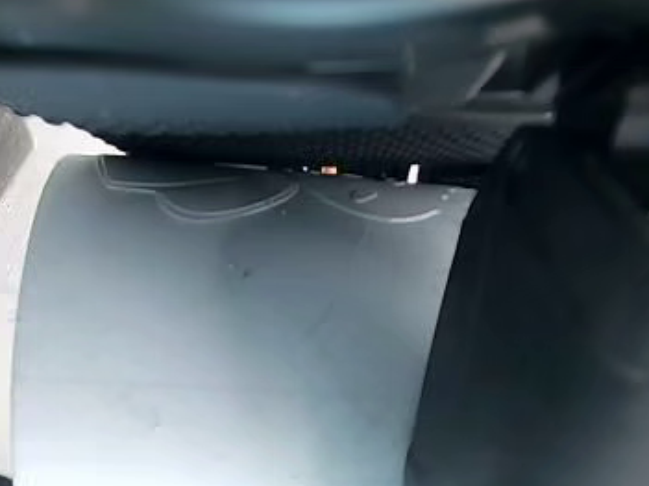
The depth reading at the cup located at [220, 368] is 7 cm.
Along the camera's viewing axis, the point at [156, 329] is 7 cm out.
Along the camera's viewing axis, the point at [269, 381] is 7 cm out.
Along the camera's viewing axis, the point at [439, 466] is 6 cm out.
